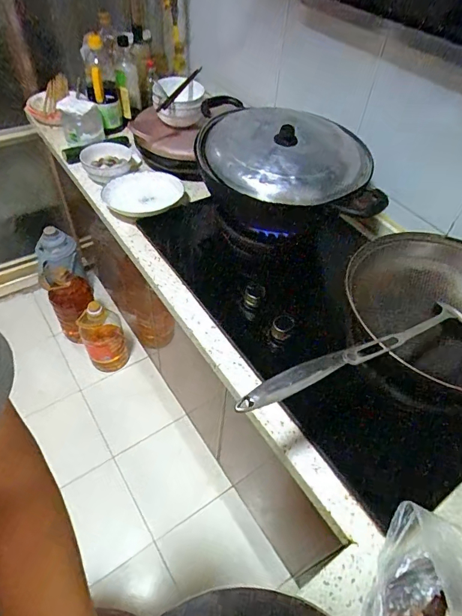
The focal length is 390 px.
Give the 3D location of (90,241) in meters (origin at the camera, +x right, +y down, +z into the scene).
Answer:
(-0.624, -0.295, 1.753)

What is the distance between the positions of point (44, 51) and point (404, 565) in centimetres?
162.9

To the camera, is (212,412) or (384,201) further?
(212,412)

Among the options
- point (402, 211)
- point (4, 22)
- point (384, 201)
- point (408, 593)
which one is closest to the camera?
point (408, 593)

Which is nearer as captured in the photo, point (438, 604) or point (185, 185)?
point (438, 604)

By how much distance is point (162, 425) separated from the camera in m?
1.420

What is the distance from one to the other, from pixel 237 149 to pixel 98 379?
1.131 meters

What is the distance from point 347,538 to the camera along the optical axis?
1.783 feet

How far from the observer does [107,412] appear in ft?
4.840

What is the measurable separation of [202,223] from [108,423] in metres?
0.869

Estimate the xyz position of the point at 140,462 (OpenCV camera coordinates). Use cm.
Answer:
(-31.5, 53.4, 136.4)

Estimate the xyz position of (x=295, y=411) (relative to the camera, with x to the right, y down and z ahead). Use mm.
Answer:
(105, 168, 639)

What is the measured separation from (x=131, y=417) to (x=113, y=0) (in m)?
1.465

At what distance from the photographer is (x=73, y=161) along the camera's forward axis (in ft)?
3.341

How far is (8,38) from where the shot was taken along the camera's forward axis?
4.267 ft

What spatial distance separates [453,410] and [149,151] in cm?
89.9

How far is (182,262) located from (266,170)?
47.4cm

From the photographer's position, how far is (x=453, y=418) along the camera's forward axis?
594mm

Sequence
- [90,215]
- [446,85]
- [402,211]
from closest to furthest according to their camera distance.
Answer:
1. [446,85]
2. [402,211]
3. [90,215]

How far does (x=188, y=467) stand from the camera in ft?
4.339

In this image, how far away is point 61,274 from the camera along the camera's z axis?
1407 mm

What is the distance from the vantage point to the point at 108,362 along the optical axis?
5.085 ft

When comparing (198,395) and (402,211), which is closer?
(402,211)
